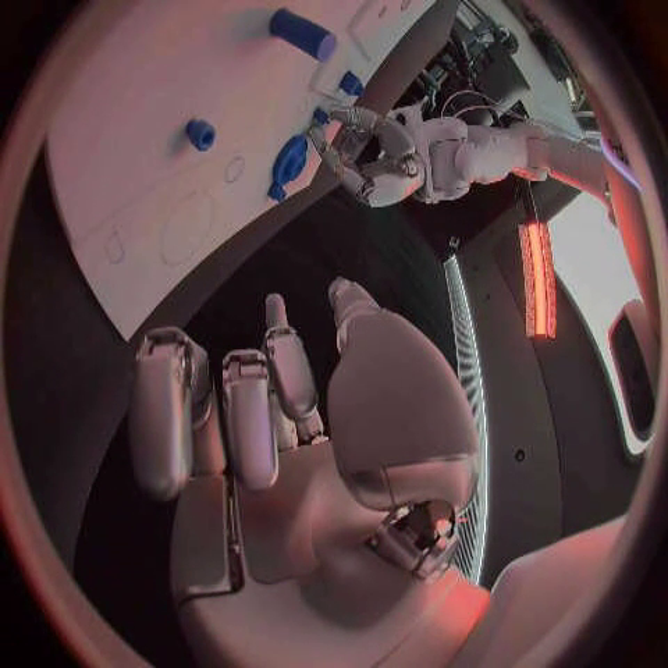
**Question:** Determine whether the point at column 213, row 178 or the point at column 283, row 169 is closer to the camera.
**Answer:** the point at column 213, row 178

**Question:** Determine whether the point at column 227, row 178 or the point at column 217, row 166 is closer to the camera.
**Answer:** the point at column 217, row 166

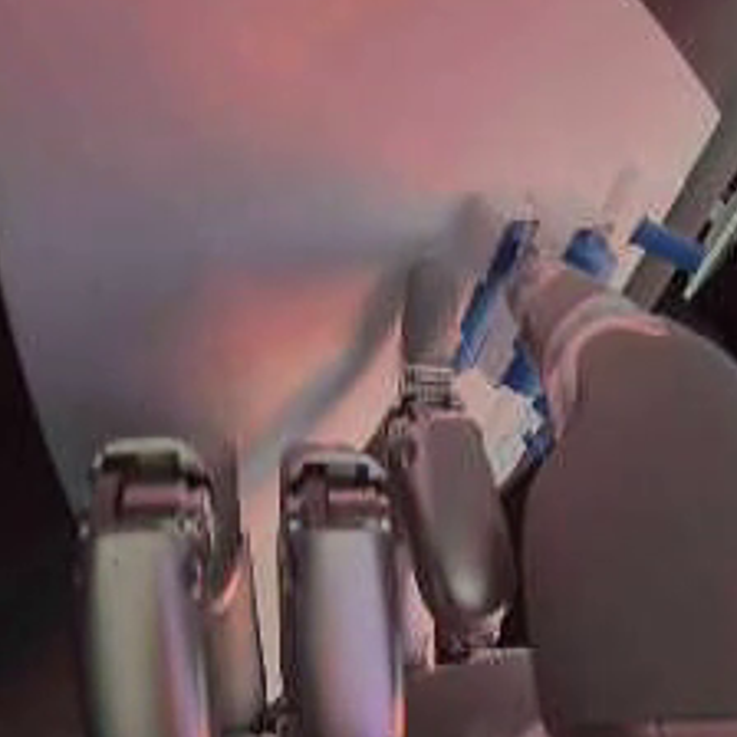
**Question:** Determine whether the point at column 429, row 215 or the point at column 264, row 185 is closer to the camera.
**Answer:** the point at column 264, row 185

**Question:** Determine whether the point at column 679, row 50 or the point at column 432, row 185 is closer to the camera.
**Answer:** the point at column 432, row 185

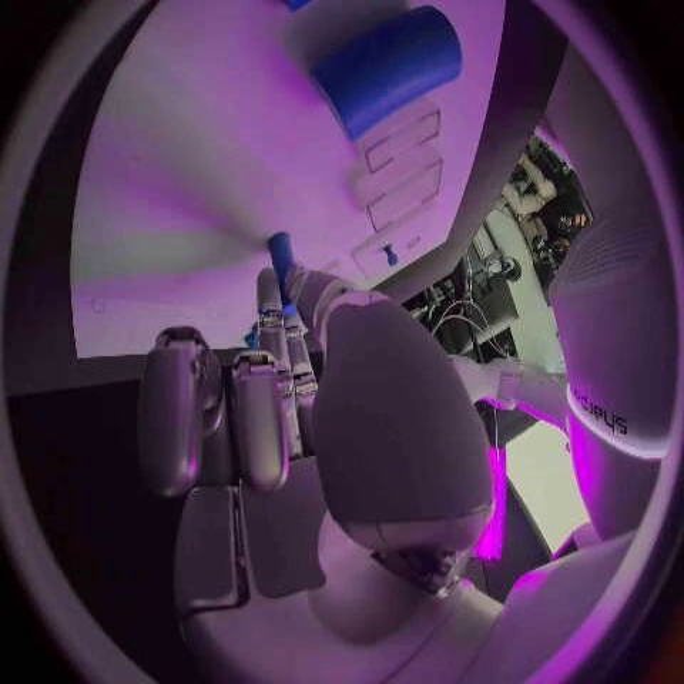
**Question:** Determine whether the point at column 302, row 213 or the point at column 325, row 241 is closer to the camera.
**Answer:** the point at column 302, row 213

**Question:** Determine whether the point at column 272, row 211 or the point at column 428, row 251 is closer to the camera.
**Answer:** the point at column 272, row 211

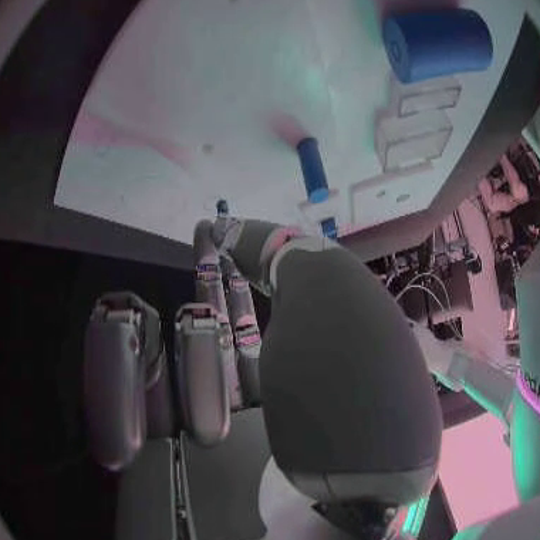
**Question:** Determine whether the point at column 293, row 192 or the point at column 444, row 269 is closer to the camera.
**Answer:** the point at column 293, row 192

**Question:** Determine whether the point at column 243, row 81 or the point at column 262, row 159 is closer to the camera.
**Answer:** the point at column 243, row 81

